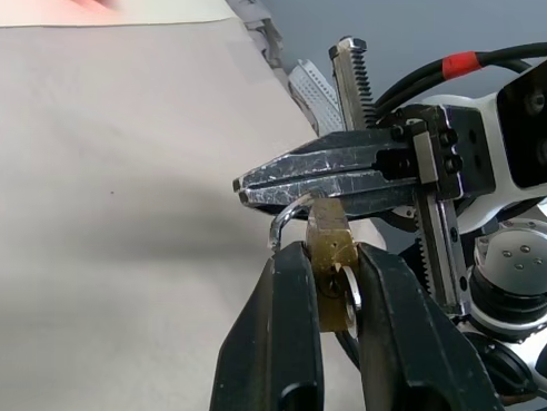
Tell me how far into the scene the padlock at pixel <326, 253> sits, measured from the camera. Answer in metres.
0.094

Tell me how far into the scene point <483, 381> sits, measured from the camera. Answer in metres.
0.060

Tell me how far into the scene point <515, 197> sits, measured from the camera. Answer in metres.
0.169

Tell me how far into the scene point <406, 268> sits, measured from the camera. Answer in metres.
0.084

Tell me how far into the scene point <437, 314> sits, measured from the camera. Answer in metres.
0.070

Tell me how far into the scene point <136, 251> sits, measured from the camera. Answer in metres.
0.242

